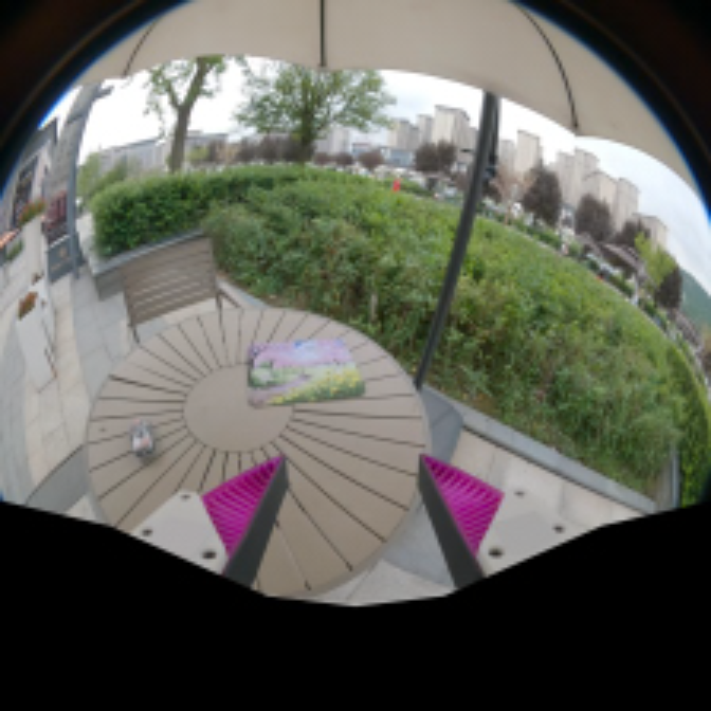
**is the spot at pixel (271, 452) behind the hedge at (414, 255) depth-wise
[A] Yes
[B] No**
[B] No

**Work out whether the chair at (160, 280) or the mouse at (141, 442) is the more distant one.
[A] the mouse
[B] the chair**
[B] the chair

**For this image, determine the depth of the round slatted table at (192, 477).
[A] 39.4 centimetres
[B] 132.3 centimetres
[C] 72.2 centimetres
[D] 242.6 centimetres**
[A] 39.4 centimetres

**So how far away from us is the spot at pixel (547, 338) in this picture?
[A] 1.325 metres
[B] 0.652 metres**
[A] 1.325 metres

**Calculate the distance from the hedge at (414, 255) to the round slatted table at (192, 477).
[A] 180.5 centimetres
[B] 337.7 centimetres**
[A] 180.5 centimetres

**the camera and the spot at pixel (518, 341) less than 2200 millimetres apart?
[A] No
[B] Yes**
[B] Yes

